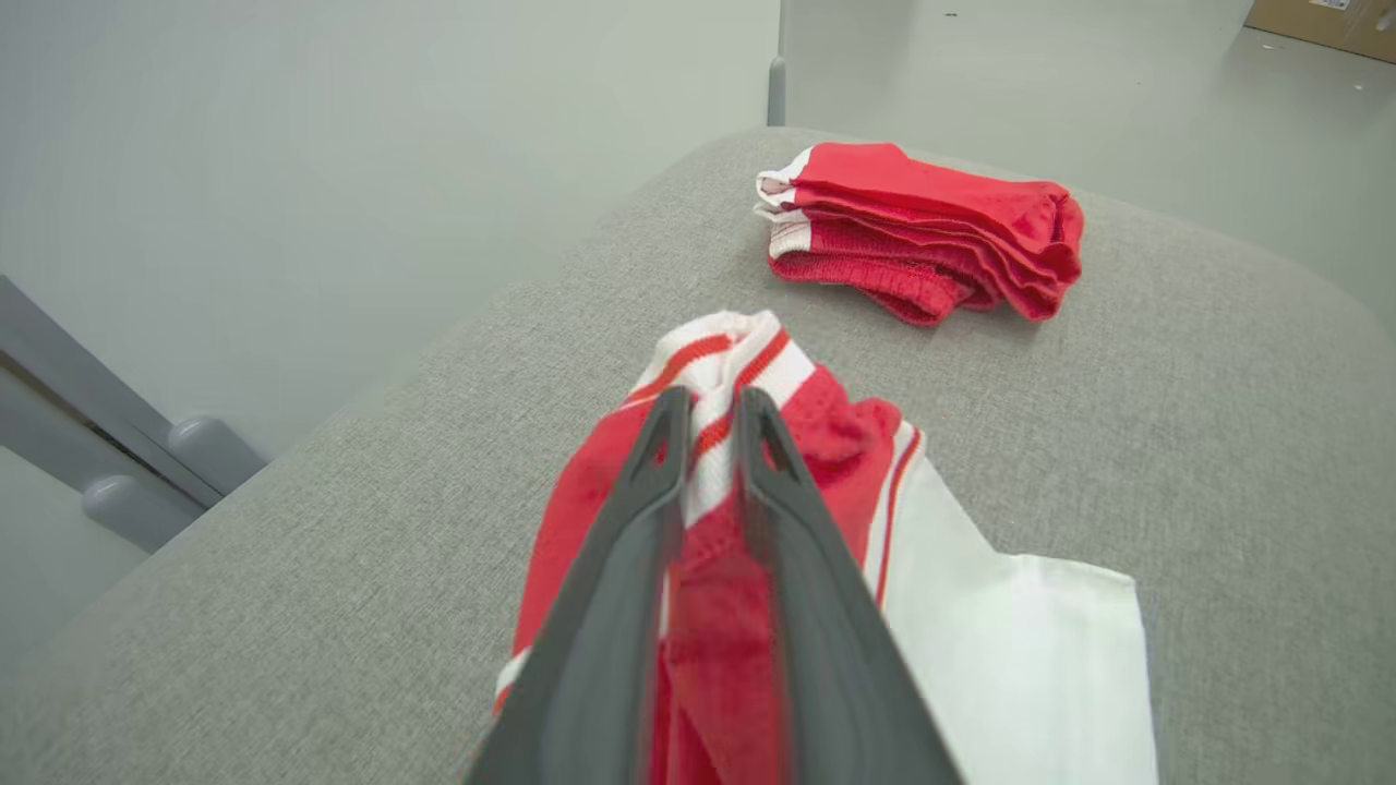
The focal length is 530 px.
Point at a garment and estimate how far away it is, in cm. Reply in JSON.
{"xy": [933, 236], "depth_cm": 24.9}
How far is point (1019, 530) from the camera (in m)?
0.196
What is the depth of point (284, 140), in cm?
40.1
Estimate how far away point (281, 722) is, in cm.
15.9
